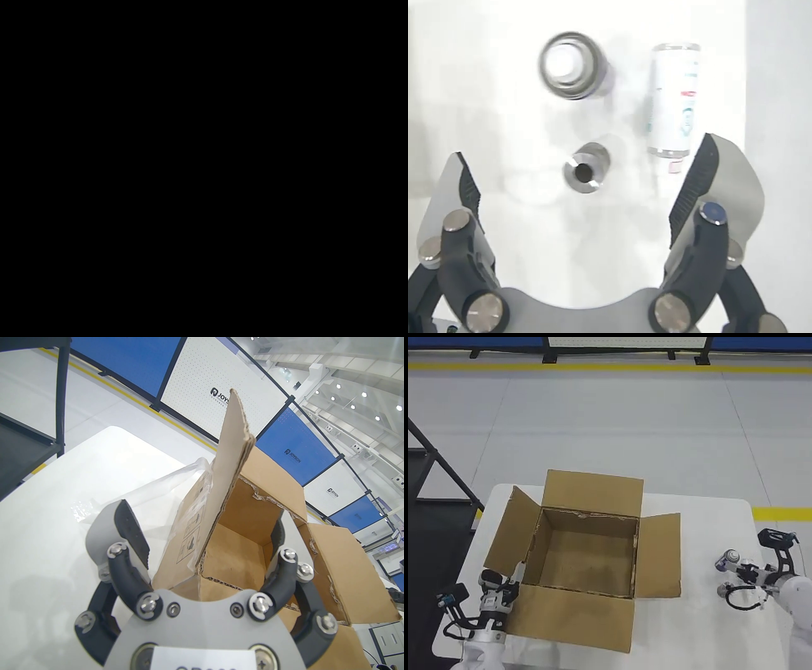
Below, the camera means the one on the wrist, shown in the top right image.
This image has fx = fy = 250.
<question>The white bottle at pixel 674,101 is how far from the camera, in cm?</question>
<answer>Estimated at 20.4cm.</answer>
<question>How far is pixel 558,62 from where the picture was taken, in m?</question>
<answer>Approximately 0.137m.</answer>
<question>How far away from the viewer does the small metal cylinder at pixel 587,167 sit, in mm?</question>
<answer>It's about 226mm away.</answer>
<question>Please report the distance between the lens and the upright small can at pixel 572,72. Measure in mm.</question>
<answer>Its depth is about 141mm.</answer>
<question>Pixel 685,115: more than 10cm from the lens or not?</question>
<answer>yep</answer>
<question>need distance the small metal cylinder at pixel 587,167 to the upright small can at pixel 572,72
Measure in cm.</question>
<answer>Around 10.1cm, point to point.</answer>
